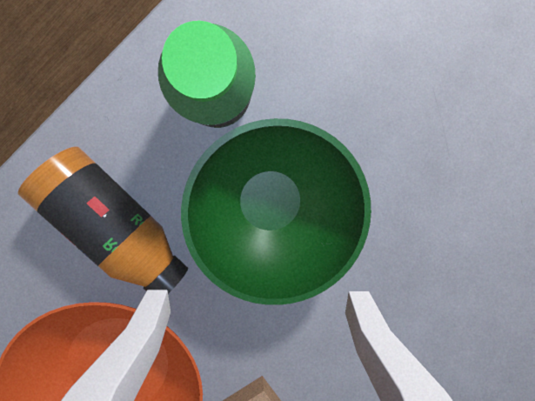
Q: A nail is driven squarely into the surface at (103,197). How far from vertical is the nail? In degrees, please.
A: 48°
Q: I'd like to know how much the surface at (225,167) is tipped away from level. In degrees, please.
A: 48°
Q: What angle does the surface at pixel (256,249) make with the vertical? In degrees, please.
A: 49°
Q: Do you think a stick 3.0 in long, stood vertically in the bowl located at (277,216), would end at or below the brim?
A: No
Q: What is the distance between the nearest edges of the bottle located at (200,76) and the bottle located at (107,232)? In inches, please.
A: 2.6 in
